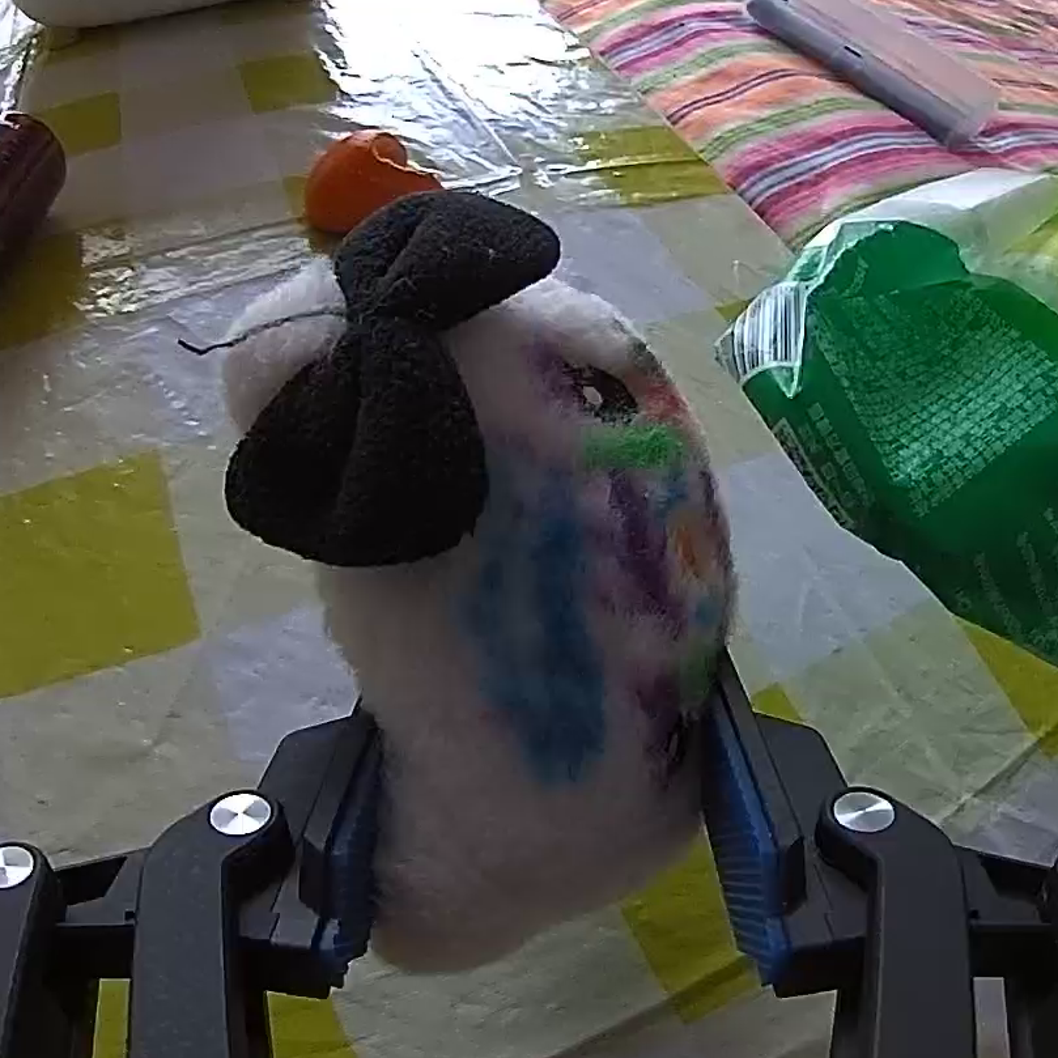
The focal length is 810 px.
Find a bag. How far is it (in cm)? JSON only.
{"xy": [1001, 449], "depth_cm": 10.9}
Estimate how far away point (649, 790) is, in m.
0.088
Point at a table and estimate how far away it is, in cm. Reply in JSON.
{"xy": [68, 548], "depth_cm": 16.7}
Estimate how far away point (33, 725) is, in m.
0.140
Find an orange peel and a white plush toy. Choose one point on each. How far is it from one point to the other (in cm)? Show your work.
Orange peel: at (356, 194), depth ≈ 23.1 cm
White plush toy: at (531, 589), depth ≈ 8.7 cm
Offset in the image plane ≈ 11.2 cm
Depth offset = 23.1 - 8.7 = 14.4 cm
Straight-line distance = √(offset in the image plane² + depth offset²) = √(11.2² + 14.4²) = 18.2 cm
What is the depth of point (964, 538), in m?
0.106
